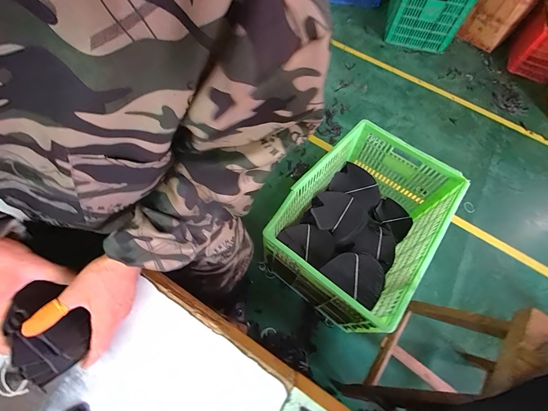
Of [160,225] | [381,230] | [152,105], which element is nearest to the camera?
[152,105]

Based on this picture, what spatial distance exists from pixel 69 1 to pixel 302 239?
0.964 meters

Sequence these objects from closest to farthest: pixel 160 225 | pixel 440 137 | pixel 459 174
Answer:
1. pixel 160 225
2. pixel 459 174
3. pixel 440 137

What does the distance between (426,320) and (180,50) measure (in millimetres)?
1379

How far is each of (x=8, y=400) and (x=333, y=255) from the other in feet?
2.975

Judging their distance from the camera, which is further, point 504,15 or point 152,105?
point 504,15

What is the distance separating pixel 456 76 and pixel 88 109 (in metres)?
2.290

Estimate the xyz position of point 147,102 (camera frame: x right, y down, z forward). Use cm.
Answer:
(-9.1, -7.4, 18.5)

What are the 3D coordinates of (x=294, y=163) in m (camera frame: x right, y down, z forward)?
(0.115, -0.231, 1.417)

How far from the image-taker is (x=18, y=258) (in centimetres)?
30.0

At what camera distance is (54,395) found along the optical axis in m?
0.338

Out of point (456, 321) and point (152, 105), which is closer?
point (152, 105)

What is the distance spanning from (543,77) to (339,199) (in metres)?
1.787

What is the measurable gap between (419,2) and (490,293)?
179.6 cm

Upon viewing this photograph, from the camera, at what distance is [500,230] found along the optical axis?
132.6 cm

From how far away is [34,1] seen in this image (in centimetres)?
13.6

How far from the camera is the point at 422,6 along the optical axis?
5.528 feet

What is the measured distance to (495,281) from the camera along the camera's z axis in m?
1.148

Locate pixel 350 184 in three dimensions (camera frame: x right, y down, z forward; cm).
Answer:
(36.0, -10.1, 121.5)

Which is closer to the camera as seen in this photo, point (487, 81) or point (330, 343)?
point (330, 343)

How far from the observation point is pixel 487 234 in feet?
4.297

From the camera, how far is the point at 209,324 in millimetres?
382

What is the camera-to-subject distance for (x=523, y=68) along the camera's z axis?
1788mm
